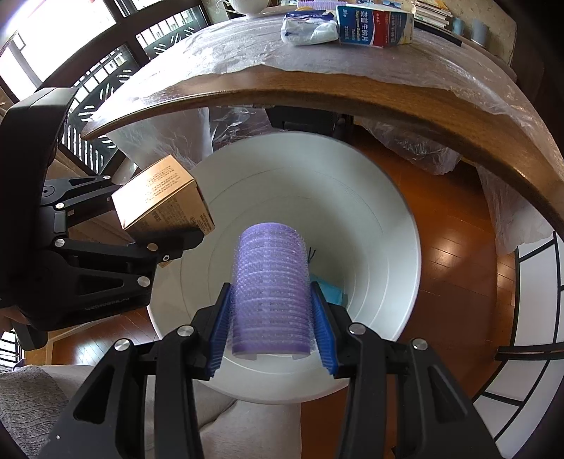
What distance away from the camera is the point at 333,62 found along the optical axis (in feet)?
0.397

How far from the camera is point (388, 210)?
0.623 ft

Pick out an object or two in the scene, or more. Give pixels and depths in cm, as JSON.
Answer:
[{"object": "purple hair roller", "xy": [271, 282], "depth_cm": 10.3}]

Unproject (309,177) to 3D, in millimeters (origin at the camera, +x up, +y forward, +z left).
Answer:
(78, 268, -49)

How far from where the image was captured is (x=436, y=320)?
0.606 metres

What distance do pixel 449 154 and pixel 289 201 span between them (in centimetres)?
62.4

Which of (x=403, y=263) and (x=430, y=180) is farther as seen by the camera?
(x=430, y=180)

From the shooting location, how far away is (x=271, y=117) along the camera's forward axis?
0.228 meters

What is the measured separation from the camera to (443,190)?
77.4cm

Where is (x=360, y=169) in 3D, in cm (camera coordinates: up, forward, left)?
(7.2, 20.5, -9.3)

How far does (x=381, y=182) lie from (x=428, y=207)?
82.7cm

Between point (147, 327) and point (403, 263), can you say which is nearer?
point (403, 263)

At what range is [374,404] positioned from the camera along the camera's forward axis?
42 millimetres

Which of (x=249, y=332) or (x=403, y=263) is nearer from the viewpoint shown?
(x=249, y=332)

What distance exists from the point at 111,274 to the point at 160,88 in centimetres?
20.0

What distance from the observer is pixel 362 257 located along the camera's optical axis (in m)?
0.271

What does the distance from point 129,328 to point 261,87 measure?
1.145m

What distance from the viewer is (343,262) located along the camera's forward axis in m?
0.332
